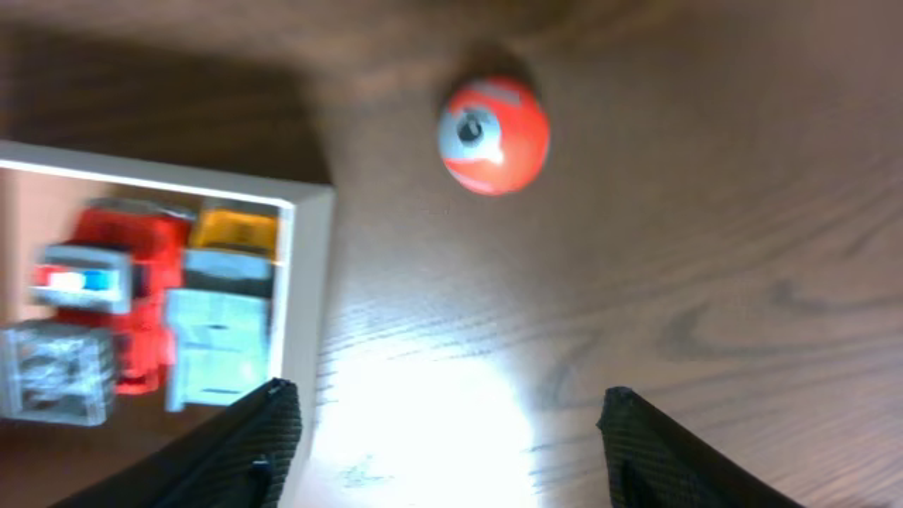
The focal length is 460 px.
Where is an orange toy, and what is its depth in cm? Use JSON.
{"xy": [494, 124], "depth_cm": 21.7}
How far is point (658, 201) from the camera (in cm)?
28.7
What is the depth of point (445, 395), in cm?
30.1
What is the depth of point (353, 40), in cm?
25.9
